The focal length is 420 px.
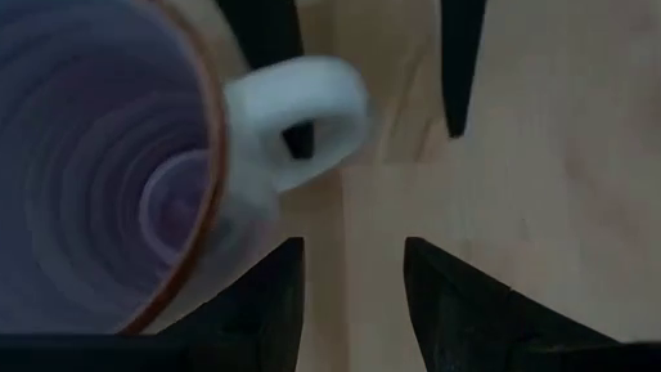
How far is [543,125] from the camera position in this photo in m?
0.177

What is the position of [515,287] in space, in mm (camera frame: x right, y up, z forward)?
(74, -41, 167)

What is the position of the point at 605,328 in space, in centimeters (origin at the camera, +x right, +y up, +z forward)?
(10.6, -5.5, 16.2)

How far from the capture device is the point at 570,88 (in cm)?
17.9

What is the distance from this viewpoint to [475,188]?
0.175 meters

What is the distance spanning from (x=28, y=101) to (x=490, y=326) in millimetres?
118

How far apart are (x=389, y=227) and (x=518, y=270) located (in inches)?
2.14

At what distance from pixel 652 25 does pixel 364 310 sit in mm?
174

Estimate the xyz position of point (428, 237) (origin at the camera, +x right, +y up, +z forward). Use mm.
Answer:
(41, -21, 173)

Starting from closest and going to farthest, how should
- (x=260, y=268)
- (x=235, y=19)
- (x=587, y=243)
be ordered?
1. (x=260, y=268)
2. (x=235, y=19)
3. (x=587, y=243)

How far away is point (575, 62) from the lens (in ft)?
0.593

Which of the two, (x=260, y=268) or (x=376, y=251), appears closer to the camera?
(x=260, y=268)

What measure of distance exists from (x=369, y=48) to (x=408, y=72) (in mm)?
21

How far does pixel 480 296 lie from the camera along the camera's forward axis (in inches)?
2.83

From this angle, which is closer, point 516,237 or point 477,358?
point 477,358

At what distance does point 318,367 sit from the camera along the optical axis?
0.167 meters

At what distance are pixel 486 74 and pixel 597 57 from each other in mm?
47

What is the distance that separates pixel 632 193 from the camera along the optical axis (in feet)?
0.556

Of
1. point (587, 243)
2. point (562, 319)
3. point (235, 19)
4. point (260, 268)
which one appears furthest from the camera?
point (587, 243)

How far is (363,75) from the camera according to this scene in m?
0.187

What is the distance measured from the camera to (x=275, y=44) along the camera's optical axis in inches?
4.62

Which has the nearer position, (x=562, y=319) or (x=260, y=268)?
(x=562, y=319)
